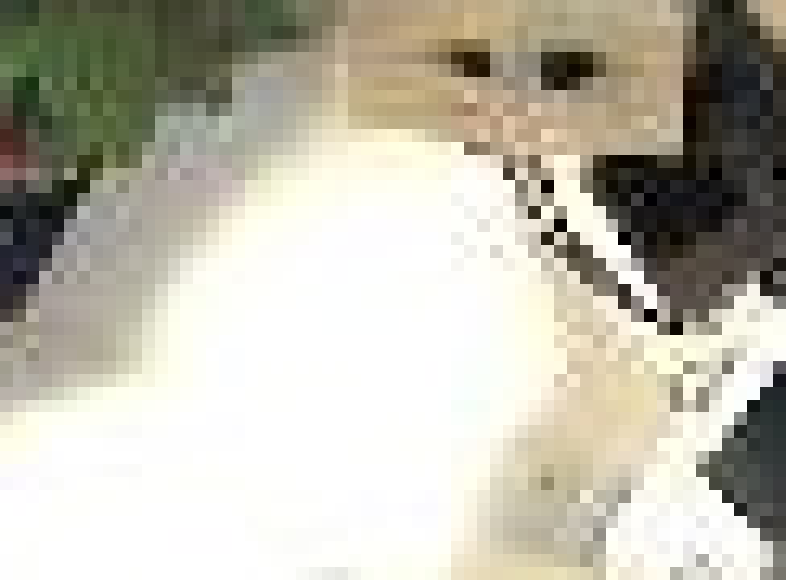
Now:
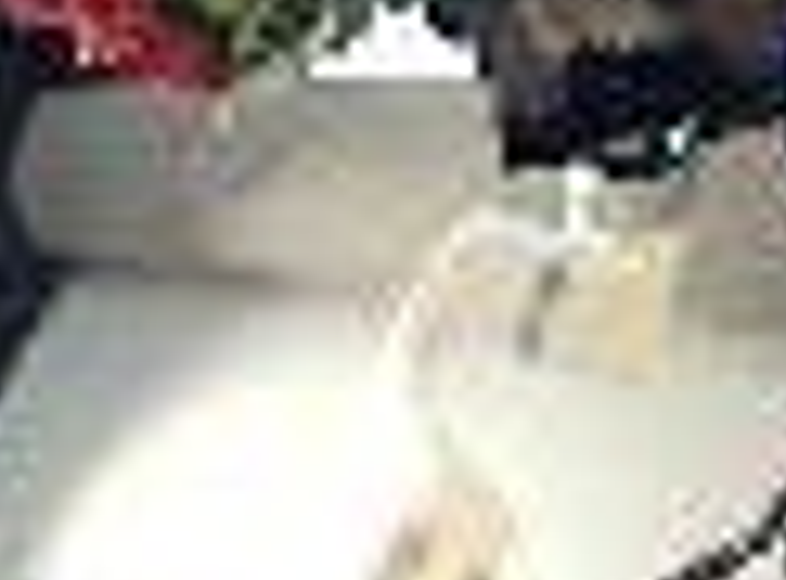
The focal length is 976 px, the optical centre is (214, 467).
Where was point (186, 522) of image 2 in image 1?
[302, 273]
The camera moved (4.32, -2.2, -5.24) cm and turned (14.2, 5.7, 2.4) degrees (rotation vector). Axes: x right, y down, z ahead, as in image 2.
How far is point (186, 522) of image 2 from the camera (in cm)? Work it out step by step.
Match in image 1: (302, 273)
Lens distortion: small
With the camera's turn undone = (302, 273) rotated by (-14.2, -5.7, -2.4) degrees = (201, 516)
Parallax in x = 201 - 186 = 15 px
Pixels from centre = 201 - 214 = -13 px
Depth = (focal length * move right - pixels from centre * move ahead) / parallax = (976 * 4.32 - (-13) * (-5.24)) / 15 = (4216.32 - 68.12) / 15 = 4148.2 / 15 = 276.5 cm
